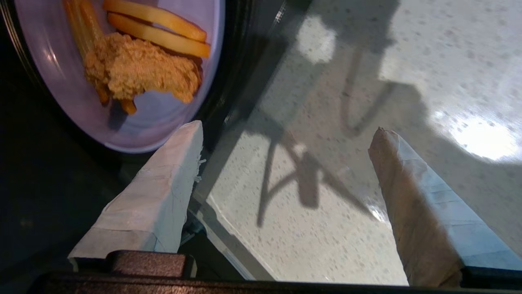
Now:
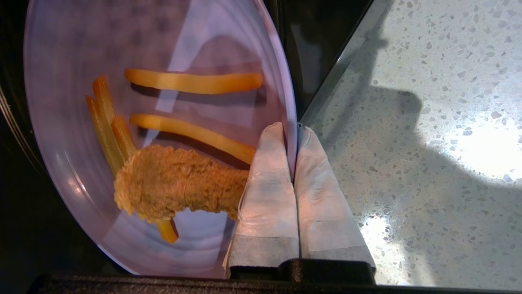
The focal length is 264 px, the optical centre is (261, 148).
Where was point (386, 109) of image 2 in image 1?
[354, 30]
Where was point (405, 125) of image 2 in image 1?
[370, 44]
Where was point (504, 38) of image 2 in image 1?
out of view
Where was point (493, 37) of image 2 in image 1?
out of view
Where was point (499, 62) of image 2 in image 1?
out of view
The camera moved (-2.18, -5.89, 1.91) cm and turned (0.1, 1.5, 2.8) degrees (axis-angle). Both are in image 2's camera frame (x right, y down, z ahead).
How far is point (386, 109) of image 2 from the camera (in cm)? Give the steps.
Match in image 1: (354, 30)
Lens distortion: small
With the camera's turn undone = (354, 30) rotated by (-0.1, -1.5, -2.8) degrees = (340, 27)
Disparity in y = 27 − 109 = -82 px
Pixels from centre = 27 − 148 = -121 px
Depth = (focal length × move down − pixels from centre × move ahead) / disparity = (264 × (-5.89) − (-121) × 1.91) / (-82) = (-1554.96 − (-231.11)) / (-82) = -1323.85 / (-82) = 16.1 cm
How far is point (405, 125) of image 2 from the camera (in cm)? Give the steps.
Match in image 1: (370, 44)
Lens distortion: small
With the camera's turn undone = (370, 44) rotated by (-0.1, -1.5, -2.8) degrees = (357, 41)
Disparity in y = 41 − 125 = -84 px
Pixels from centre = 41 − 148 = -107 px
Depth = (focal length × move down − pixels from centre × move ahead) / disparity = (264 × (-5.89) − (-107) × 1.91) / (-84) = (-1554.96 − (-204.37)) / (-84) = -1350.59 / (-84) = 16.1 cm
